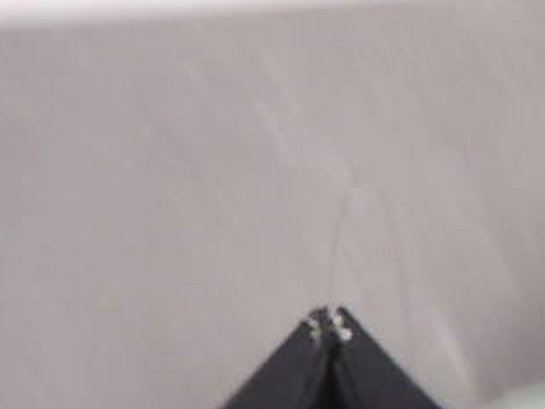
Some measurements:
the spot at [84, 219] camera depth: 55 cm
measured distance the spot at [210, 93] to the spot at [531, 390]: 37 cm
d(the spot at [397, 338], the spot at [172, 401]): 13 cm
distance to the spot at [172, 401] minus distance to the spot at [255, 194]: -13 cm
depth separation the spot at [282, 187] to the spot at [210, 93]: 10 cm
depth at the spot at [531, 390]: 42 cm
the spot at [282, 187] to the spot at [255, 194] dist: 2 cm
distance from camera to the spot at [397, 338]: 46 cm
